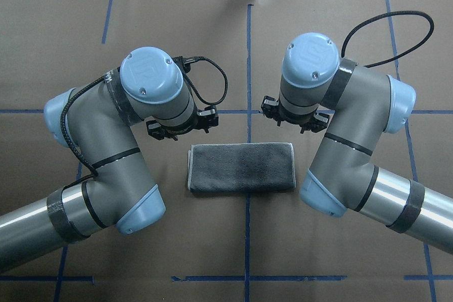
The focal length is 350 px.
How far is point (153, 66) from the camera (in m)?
0.47
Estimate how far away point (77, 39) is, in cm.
97.3
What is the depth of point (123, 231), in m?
0.50
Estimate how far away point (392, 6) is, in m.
1.02
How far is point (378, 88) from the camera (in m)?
0.49
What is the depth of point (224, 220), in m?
0.80
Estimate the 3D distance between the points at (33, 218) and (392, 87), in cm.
51.9
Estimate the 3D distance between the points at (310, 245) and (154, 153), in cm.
42.8
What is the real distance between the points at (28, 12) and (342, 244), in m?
1.05
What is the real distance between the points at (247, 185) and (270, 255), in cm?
16.4
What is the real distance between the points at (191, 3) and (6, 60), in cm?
52.0
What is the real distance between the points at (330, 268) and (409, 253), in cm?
17.9
